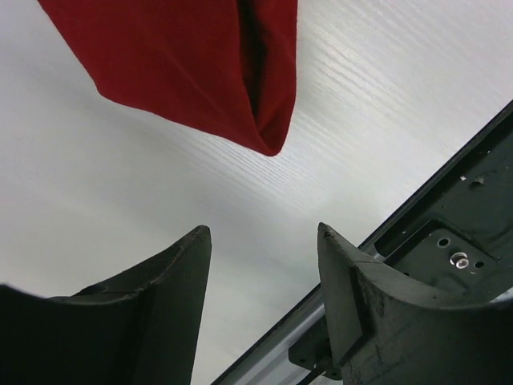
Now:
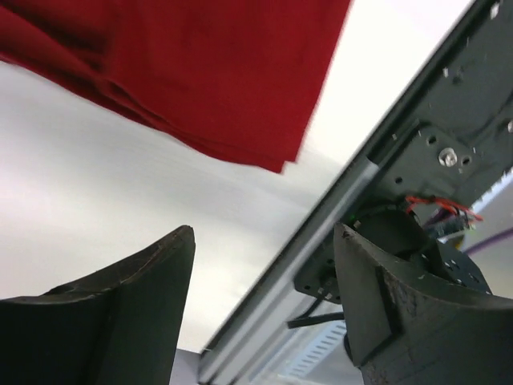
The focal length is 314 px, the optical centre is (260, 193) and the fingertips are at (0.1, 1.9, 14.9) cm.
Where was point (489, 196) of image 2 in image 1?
[504, 296]
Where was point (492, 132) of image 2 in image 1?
[511, 239]
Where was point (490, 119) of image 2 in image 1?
[510, 226]
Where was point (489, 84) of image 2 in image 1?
[509, 193]
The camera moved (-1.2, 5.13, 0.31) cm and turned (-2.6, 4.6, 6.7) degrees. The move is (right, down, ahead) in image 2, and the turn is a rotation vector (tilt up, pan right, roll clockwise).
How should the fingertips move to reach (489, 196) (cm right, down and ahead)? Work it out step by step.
Match in image 1: (504, 296)
Lens distortion: small
With the camera's turn undone = (504, 296) rotated by (2.6, -4.6, -6.7) degrees = (472, 250)
Disparity in y = 250 - 196 = 54 px
Pixels from centre = 250 - 193 = 57 px
Depth = (focal length * move down - pixels from centre * move ahead) / disparity = (314 * 5.13 - 57 * 0.31) / 54 = (1610.82 - 17.67) / 54 = 1593.15 / 54 = 29.5 cm
Right of the camera ~ 21.8 cm
Down from the camera ~ 0.3 cm
Offset = (right, down, depth) - fingertips = (21.8, 0.3, 29.5) - (0.1, 1.9, 14.9) = (21.7, -1.6, 14.6) cm
Would the fingertips close on that exact spot? no
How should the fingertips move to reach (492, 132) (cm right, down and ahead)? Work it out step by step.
Match in image 1: (511, 239)
Lens distortion: small
With the camera's turn undone = (511, 239) rotated by (2.6, -4.6, -6.7) degrees = (474, 196)
Disparity in y = 196 - 132 = 64 px
Pixels from centre = 196 - 193 = 3 px
Depth = (focal length * move down - pixels from centre * move ahead) / disparity = (314 * 5.13 - 3 * 0.31) / 64 = (1610.82 - 0.93) / 64 = 1609.89 / 64 = 25.2 cm
Right of the camera ~ 18.9 cm
Down from the camera ~ -4.9 cm
Offset = (right, down, depth) - fingertips = (18.9, -4.9, 25.2) - (0.1, 1.9, 14.9) = (18.8, -6.8, 10.3) cm
Would the fingertips close on that exact spot? no
